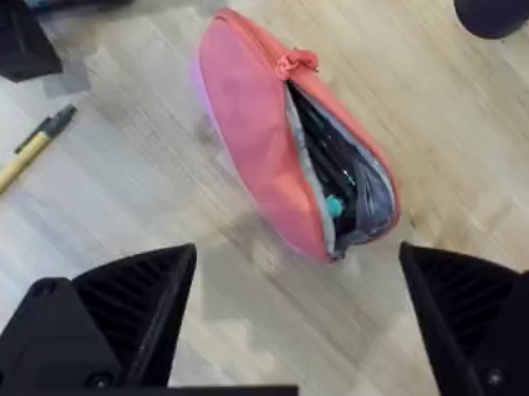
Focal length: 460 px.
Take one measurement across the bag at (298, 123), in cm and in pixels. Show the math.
True size ~ 10.3 cm
Edges: (234, 164), (336, 100)
Size in the image = sqrt((336 - 234)**2 + (164 - 100)**2) = 120 px
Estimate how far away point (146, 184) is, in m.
0.418
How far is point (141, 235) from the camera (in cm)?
41.8
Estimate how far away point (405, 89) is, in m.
0.441
